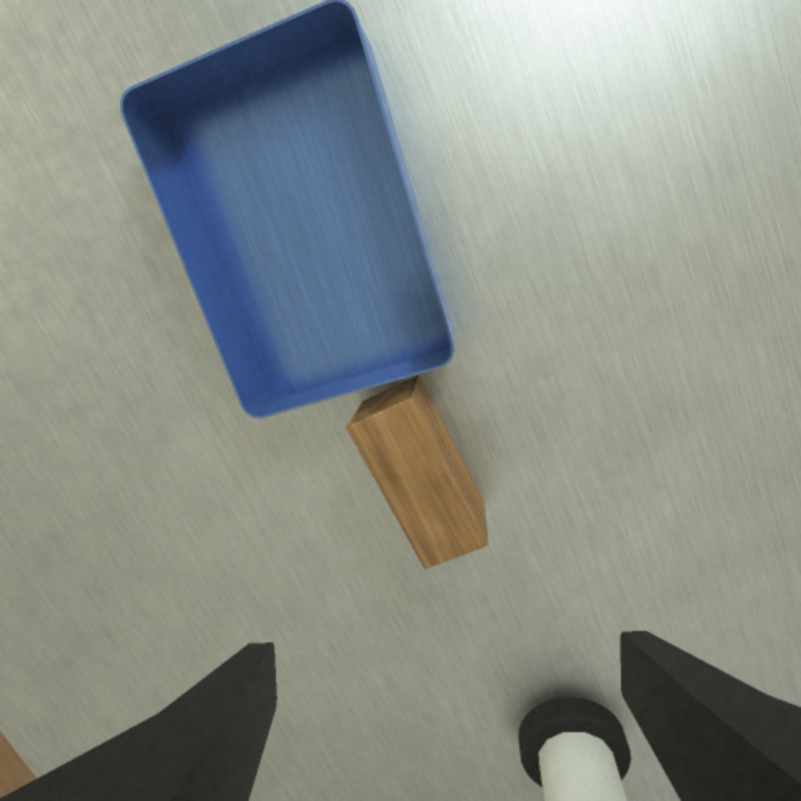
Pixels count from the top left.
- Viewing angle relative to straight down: 18°
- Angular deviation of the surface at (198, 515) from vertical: 90°
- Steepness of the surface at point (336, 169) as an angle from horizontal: 0°
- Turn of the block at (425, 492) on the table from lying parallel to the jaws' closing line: 65°
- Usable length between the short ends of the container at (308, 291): 203 mm
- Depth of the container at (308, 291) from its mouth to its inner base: 45 mm
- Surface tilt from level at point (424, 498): 0°
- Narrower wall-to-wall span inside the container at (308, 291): 143 mm
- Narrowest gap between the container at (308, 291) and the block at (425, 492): 10 mm
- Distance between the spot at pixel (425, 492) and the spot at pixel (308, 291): 160 mm
